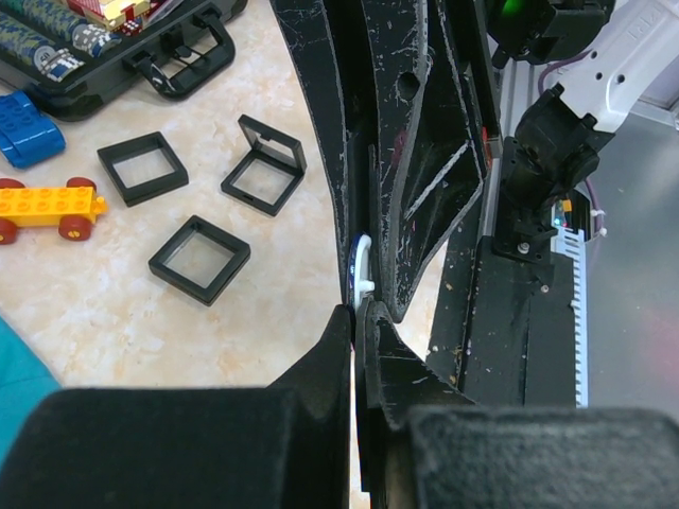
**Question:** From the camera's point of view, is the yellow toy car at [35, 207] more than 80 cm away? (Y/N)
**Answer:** N

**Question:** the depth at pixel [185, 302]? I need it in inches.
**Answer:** 17.5 in

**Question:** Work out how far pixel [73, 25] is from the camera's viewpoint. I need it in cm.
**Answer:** 52.6 cm

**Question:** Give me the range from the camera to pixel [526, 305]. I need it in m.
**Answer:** 0.489 m

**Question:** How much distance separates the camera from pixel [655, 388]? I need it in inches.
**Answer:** 18.1 in

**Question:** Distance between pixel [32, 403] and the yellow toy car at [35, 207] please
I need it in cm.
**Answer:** 18.3 cm

